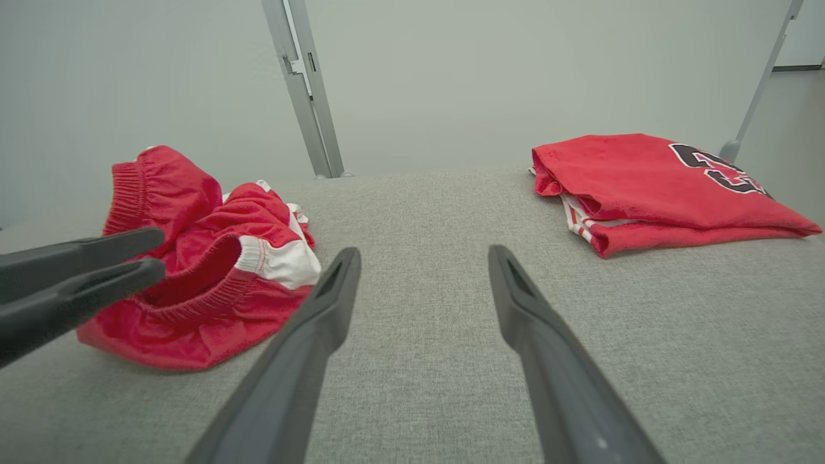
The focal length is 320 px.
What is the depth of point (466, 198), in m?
0.35
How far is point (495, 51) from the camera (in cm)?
63.1
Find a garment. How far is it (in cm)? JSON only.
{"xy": [236, 255], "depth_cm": 20.1}
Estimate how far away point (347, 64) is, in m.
0.65
